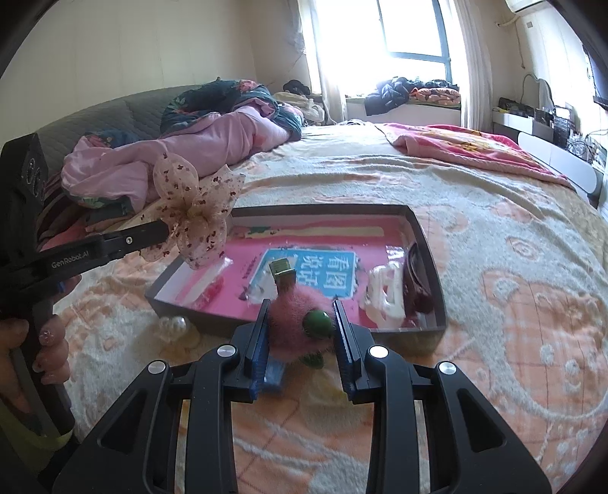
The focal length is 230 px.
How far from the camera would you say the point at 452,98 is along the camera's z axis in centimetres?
181.8

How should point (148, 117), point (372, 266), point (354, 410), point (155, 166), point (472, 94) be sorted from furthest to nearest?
point (472, 94) → point (148, 117) → point (372, 266) → point (155, 166) → point (354, 410)

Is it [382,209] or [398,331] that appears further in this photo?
[382,209]

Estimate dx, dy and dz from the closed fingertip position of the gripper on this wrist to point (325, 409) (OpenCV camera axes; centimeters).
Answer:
(1.7, 8.1, 1.3)

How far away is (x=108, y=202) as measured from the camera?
1.836 feet

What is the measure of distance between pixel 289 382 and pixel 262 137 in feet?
3.09

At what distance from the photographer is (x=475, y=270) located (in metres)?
0.23

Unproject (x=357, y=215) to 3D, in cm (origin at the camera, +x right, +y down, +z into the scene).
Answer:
(8.5, -5.2, 34.7)

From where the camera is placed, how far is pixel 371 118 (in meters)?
2.31

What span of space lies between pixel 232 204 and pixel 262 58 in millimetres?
3162

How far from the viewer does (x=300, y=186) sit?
0.54 meters

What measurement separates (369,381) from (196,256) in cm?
14.9

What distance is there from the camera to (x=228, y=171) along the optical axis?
0.18m

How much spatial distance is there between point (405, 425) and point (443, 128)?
173.5 cm

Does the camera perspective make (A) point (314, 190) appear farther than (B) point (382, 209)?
Yes

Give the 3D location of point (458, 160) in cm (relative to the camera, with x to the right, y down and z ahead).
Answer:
(47.8, -27.3, 55.7)

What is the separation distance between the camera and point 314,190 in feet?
1.66

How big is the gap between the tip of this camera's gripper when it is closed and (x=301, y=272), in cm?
14.8

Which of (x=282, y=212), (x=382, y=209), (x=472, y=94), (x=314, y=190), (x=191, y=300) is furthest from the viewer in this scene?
(x=472, y=94)

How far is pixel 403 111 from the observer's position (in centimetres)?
213.0

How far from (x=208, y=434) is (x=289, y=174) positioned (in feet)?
2.10

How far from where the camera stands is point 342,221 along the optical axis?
0.35 metres

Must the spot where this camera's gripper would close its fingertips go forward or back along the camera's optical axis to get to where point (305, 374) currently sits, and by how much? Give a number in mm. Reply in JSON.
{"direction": "forward", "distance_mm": 42}

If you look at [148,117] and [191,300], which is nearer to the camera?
[191,300]

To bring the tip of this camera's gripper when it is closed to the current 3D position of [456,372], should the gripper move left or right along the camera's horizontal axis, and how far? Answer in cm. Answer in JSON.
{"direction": "right", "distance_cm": 5.3}

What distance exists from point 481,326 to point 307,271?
8.22 inches

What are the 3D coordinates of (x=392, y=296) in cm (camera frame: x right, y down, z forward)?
(8.1, 4.2, 19.5)
